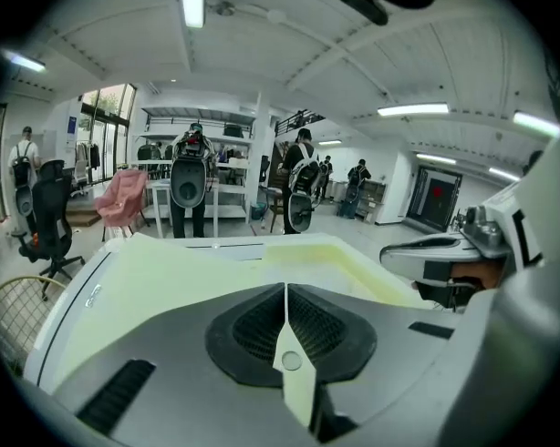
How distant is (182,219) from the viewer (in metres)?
1.259

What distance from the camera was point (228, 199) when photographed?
122.84 inches

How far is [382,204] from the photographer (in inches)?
140.02

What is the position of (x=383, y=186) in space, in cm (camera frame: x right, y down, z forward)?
(312.1, -111.9, 347.4)

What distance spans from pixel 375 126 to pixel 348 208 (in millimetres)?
2549

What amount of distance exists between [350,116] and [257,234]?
3763 mm

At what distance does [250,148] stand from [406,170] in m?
4.939

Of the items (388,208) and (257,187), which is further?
(388,208)

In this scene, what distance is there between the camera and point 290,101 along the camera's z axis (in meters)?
2.312

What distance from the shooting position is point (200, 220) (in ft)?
4.703

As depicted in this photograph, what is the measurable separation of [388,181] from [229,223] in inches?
174.31

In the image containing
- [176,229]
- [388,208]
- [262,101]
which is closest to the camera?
[176,229]

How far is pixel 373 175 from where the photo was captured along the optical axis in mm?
3721

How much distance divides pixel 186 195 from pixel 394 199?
5285mm

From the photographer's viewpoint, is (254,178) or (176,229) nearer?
(176,229)

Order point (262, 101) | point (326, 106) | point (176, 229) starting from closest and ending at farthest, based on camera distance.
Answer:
point (176, 229) < point (262, 101) < point (326, 106)

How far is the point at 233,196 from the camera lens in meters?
3.218

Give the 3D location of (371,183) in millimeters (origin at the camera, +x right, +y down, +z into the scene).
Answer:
(2910, -1269, 3780)

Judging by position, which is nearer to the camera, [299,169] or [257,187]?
[299,169]

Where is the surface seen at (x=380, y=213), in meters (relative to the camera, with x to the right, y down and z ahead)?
(3.095, -0.295, 3.653)

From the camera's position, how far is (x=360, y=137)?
383.2cm

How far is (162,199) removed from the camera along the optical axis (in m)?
2.414

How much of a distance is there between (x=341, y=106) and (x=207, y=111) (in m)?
2.913
